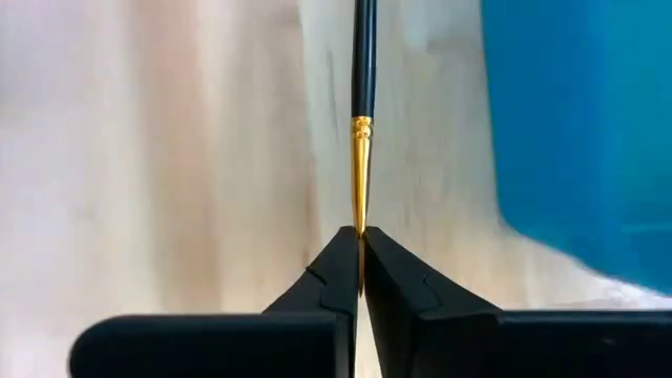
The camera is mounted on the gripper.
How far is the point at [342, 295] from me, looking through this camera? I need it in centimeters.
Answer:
It's about 6.5 cm away.
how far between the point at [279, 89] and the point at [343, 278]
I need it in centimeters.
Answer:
Roughly 9.9 cm.
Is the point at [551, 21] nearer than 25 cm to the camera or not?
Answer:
Yes.
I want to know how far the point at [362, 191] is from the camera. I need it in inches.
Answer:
Its depth is about 4.0 in.
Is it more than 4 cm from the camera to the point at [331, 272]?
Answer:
Yes.
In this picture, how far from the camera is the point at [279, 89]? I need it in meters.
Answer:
It's roughly 0.145 m from the lens.
